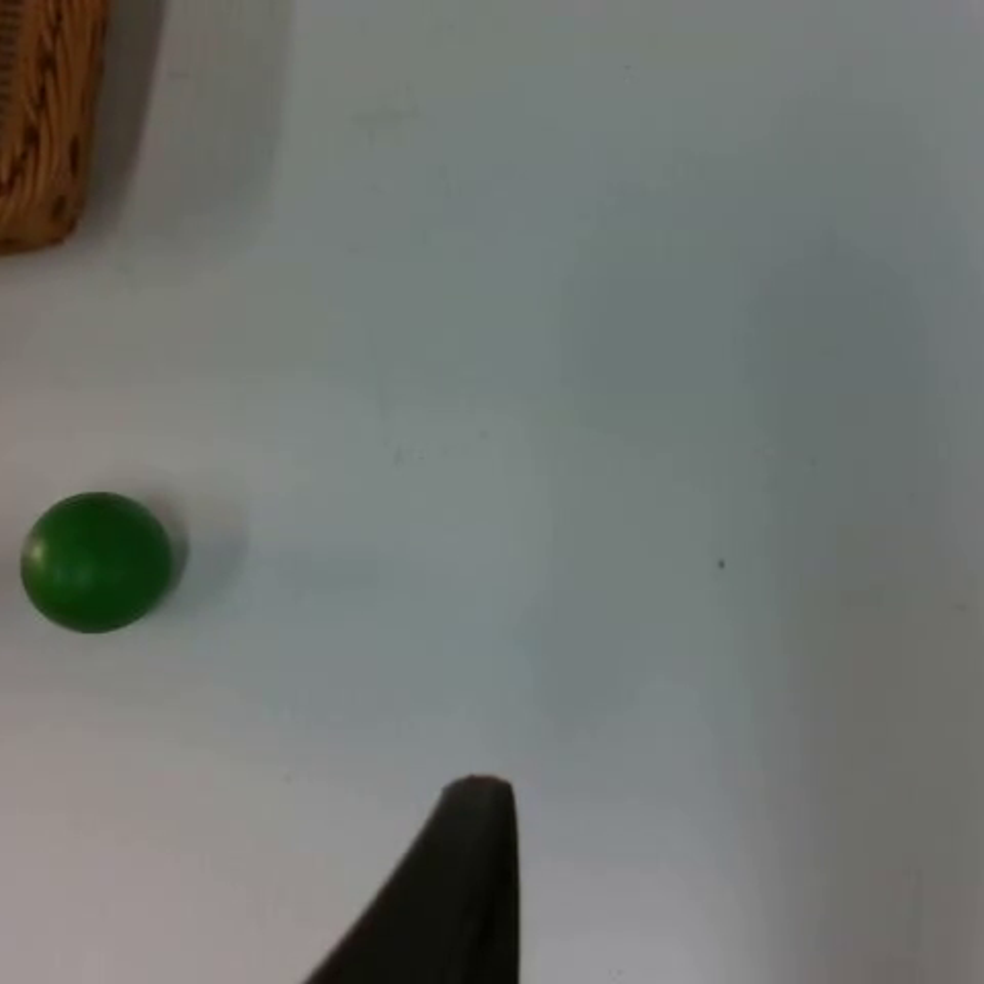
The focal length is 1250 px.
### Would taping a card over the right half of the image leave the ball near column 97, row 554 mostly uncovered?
Yes.

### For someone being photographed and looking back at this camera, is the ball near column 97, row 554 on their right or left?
Right.

